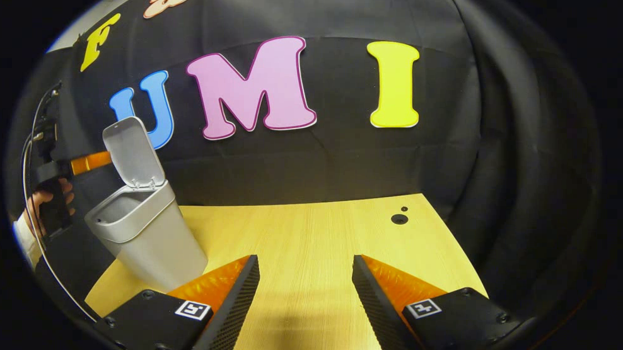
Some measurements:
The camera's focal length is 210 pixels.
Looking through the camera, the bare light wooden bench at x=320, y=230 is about 599 millimeters away.
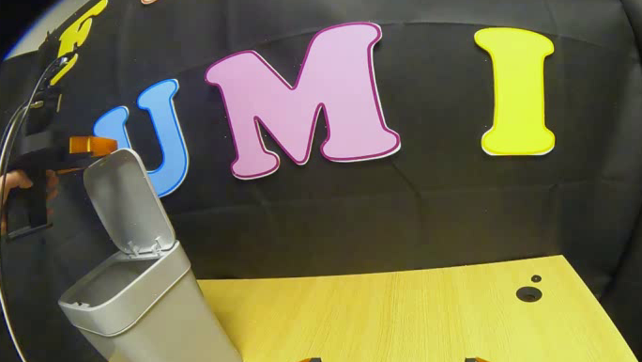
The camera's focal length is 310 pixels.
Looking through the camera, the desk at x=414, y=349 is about 419 millimeters away.
